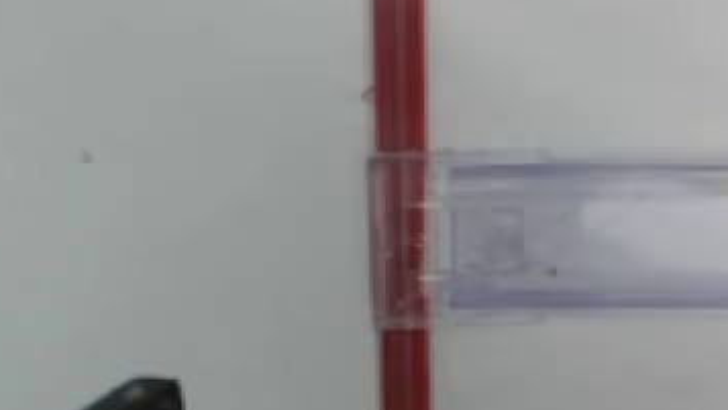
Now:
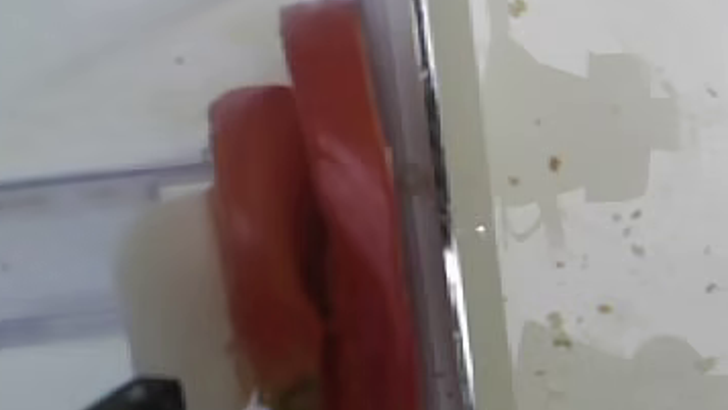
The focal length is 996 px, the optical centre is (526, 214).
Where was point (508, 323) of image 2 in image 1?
out of view
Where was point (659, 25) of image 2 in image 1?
out of view
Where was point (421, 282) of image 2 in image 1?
out of view
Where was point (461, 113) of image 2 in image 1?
out of view
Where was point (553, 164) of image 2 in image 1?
out of view
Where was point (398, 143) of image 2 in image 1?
out of view
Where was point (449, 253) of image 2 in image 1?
out of view
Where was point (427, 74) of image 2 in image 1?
out of view
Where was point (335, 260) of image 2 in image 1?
out of view
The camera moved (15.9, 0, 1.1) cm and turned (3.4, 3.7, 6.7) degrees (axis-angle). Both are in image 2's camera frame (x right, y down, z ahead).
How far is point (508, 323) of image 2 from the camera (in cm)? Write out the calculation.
Match in image 1: out of view, so can't triangulate
Depth by eye ≈ 21.6 cm
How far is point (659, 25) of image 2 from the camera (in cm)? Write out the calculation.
Match in image 1: out of view, so can't triangulate
Depth by eye ≈ 20.2 cm
